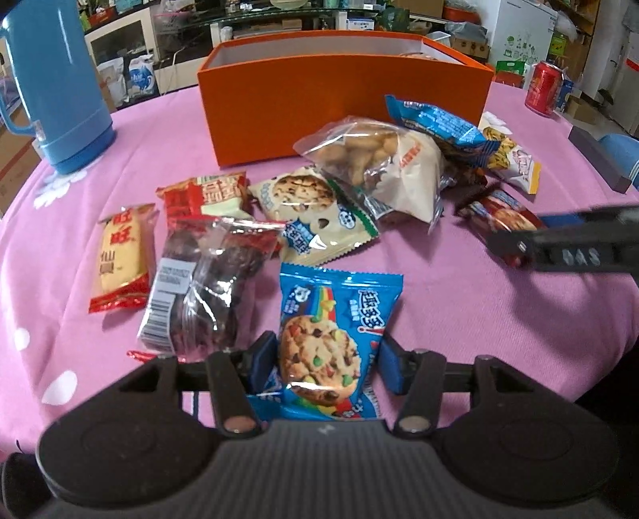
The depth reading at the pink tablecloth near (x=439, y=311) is 18.1 cm.
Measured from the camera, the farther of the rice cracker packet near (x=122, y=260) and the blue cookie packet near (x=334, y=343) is the rice cracker packet.
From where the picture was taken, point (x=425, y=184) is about 17.9 cm away.
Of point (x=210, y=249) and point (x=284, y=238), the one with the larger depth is point (x=284, y=238).
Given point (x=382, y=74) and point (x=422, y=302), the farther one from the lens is point (x=382, y=74).
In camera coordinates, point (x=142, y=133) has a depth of 34.8 cm.
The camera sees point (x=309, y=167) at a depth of 23.6 cm.
